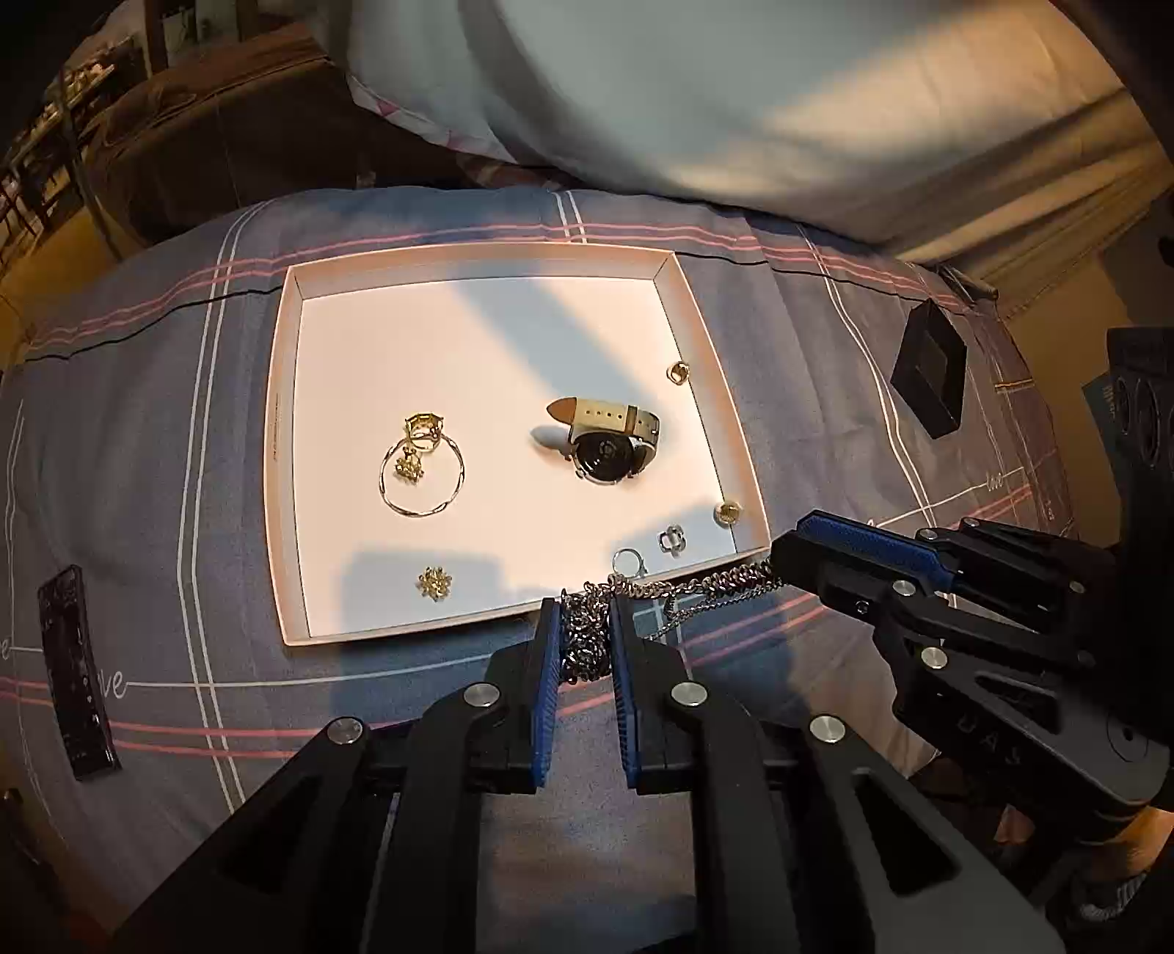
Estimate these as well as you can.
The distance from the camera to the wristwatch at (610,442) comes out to twenty-eight centimetres.
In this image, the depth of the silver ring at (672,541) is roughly twenty-nine centimetres.
